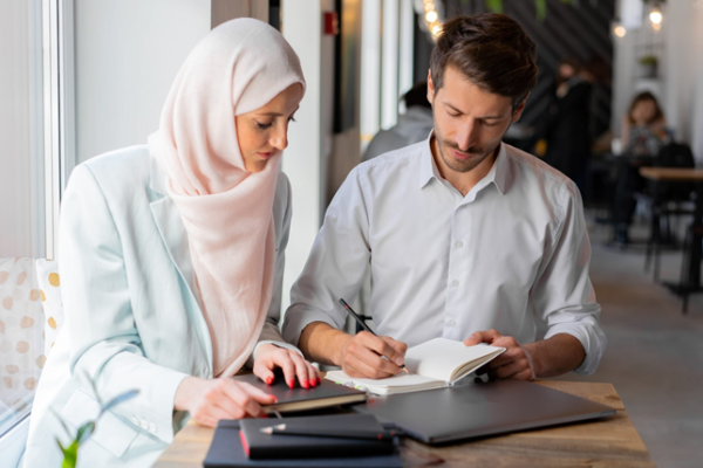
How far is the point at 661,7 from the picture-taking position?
31.4 ft

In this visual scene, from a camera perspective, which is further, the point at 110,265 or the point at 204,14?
the point at 204,14

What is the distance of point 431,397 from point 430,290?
54cm

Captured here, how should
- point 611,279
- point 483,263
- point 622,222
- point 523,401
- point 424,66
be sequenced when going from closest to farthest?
point 523,401, point 483,263, point 611,279, point 622,222, point 424,66

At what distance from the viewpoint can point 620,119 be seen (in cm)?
1123

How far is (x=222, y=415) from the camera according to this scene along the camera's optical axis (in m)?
1.10

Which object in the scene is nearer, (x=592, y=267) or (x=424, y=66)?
(x=592, y=267)

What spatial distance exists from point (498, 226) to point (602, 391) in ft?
1.64

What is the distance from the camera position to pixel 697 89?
940 cm

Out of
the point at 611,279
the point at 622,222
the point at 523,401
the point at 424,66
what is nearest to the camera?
the point at 523,401

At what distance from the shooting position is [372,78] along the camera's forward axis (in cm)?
704

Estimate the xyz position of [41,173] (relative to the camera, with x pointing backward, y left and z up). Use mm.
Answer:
(-1905, 817, 159)

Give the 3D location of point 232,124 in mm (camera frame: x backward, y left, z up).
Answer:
(-1358, 223, 206)

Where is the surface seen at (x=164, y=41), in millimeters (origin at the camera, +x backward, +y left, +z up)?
(-1902, 492, 507)

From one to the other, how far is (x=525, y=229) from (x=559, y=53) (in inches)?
417

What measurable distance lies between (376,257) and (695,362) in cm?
325

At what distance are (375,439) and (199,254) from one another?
578 mm

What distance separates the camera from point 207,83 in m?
1.35

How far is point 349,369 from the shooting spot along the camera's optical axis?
134 cm

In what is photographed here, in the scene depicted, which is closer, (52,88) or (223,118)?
(223,118)

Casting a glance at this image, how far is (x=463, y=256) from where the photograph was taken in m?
1.72

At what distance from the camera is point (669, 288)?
6.05 metres

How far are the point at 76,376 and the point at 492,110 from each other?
39.8 inches
